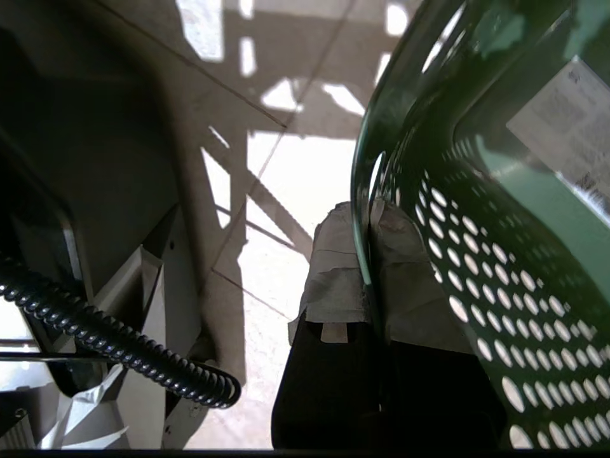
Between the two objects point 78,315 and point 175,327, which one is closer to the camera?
point 78,315

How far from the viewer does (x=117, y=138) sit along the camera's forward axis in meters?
0.364

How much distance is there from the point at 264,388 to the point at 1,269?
17.24 inches

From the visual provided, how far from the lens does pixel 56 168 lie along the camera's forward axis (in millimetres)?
283

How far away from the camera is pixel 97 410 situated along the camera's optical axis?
32.3 cm

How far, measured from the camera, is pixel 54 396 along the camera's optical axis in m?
0.298

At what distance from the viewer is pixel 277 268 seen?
514mm

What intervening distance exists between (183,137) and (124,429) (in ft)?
0.980

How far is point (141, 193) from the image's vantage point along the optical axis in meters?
0.396

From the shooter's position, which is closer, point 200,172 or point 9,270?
point 9,270

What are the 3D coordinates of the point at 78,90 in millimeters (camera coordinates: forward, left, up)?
(324, 175, 107)

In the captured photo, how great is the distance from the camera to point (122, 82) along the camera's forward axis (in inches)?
15.12

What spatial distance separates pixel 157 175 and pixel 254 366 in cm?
31.8

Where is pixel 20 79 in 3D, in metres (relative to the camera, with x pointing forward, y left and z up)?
(0.271, 0.183, 0.096)

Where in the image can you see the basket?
(556, 305)

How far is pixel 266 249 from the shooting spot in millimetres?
506

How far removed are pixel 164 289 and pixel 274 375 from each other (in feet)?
0.837
